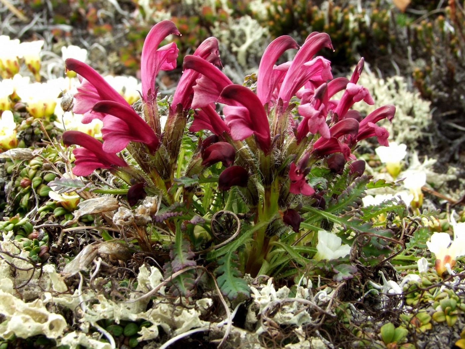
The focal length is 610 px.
**Question:** i need the depth for the clump of flowering plant
Answer in meters. Answer in JSON.
**Answer:** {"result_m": 0.161}

**Question:** i need the depth for the magenta hooded flower located at x=157, y=56
Answer in meters. Answer in JSON.
**Answer:** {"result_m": 0.173}

**Question:** i need the depth for the green pinnate leaf located at x=231, y=277
Answer in meters. Answer in JSON.
**Answer:** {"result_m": 0.158}

**Question:** i need the depth for the point at x=24, y=199
Answer in meters. Answer in JSON.
**Answer:** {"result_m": 0.213}

**Question:** i need the depth for the fern-like serrated leaf located at x=179, y=264
Answer in meters. Answer in JSON.
**Answer:** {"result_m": 0.157}

